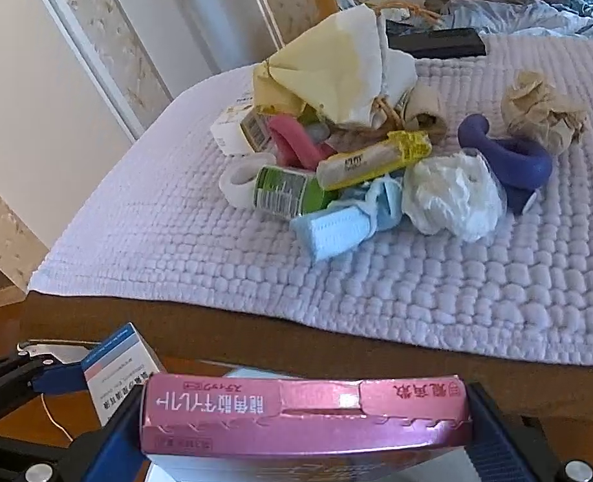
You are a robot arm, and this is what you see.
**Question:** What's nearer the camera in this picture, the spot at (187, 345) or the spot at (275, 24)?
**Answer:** spot at (187, 345)

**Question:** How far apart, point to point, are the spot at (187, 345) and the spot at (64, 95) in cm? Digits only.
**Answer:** 81.3

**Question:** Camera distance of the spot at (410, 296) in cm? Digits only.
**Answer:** 20.9

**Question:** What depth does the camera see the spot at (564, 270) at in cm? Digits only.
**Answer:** 18.6

